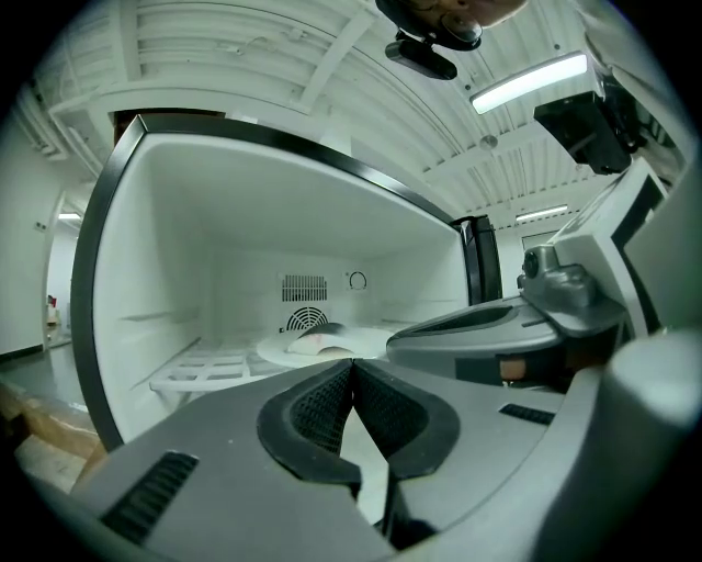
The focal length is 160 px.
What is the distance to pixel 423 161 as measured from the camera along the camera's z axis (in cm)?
257.2

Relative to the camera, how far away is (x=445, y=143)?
6.864 ft

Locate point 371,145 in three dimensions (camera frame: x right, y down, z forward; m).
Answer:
(0.321, -2.226, 2.281)

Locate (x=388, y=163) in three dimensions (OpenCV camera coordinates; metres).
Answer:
(0.639, -2.021, 2.472)

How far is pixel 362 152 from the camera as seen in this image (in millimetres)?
2156

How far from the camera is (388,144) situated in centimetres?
225.0

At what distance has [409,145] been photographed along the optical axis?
2.24 meters

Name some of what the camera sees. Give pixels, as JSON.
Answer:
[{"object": "white wire shelf", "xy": [203, 368]}, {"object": "round fan vent", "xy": [307, 321]}, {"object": "open fridge", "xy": [176, 253]}]

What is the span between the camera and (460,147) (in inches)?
83.30

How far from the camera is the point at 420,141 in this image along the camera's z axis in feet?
6.99

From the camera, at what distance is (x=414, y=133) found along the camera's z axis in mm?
1996
